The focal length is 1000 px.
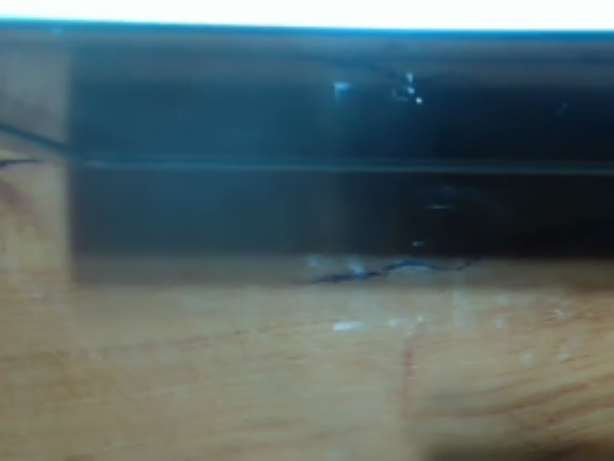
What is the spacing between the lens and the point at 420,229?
419 millimetres

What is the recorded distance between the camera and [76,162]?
42.8 cm

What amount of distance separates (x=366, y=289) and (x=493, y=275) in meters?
0.054

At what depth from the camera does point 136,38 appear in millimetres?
165

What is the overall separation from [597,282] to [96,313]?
211 mm

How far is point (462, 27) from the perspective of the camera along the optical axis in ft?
0.507

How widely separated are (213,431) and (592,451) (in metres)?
0.160

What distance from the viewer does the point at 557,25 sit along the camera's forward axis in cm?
15.2

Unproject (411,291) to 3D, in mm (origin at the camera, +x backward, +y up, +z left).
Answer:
(-419, -26, -44)

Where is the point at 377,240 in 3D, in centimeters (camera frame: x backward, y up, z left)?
(-42.0, -0.4, -3.0)

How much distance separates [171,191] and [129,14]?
0.891 feet

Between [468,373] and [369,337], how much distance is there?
0.147ft

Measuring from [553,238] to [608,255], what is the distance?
0.024m

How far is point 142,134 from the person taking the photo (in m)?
0.353

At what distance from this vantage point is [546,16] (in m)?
0.152

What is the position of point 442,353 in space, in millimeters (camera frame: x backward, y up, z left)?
(-416, -52, -57)

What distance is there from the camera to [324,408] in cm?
42.1

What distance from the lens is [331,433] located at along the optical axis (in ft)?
1.380
